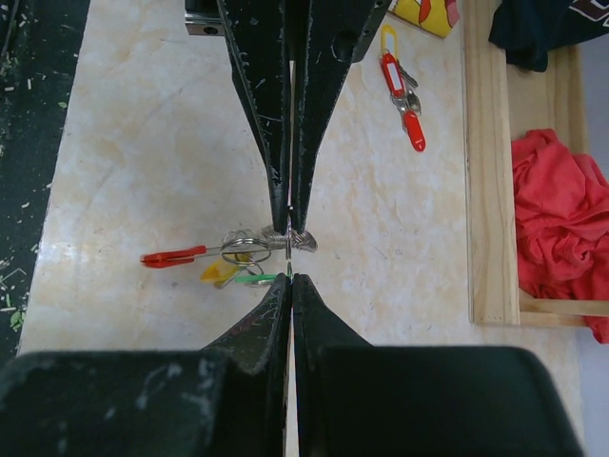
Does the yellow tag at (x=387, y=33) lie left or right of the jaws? right
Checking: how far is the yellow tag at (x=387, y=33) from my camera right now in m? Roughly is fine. 0.43 meters
